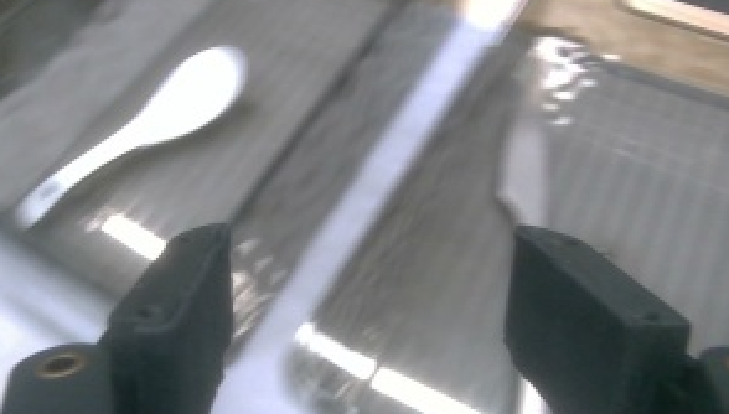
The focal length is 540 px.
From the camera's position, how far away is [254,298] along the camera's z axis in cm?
23.4

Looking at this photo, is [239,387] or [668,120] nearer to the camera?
[239,387]

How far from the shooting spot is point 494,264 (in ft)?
0.809

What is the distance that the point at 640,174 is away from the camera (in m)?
0.273

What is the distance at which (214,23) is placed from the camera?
1.097 ft

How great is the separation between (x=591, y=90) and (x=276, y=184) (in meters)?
0.177

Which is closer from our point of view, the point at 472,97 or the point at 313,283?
the point at 313,283

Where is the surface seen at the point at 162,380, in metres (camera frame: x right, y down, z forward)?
(-0.026, 0.022, 0.066)

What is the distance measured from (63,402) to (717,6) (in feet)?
1.062

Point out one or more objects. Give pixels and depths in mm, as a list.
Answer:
- white spoon (157, 115): 274 mm
- metal knife (524, 182): 265 mm

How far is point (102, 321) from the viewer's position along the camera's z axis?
9.12 inches

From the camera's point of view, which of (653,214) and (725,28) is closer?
(653,214)

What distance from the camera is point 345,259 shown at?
0.248 metres

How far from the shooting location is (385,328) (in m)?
0.230

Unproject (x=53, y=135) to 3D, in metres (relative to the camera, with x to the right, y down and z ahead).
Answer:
(-0.174, -0.040, 0.289)

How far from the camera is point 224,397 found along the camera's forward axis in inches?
8.45

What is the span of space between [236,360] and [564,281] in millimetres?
170

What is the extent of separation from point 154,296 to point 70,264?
0.675 ft
